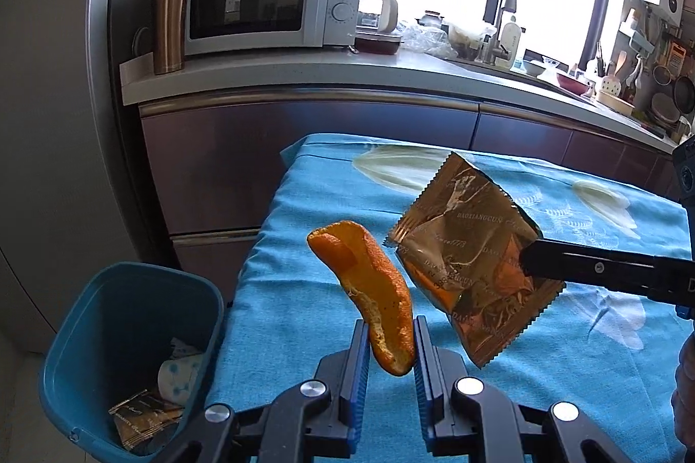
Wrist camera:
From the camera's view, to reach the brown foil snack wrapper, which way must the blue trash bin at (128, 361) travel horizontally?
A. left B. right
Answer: B
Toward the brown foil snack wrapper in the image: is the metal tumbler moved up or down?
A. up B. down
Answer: B
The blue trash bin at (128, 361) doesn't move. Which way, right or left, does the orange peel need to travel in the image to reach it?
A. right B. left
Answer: B
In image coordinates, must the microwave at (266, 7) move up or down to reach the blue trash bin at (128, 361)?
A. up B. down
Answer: B
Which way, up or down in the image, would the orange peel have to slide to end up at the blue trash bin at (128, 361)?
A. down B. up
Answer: A
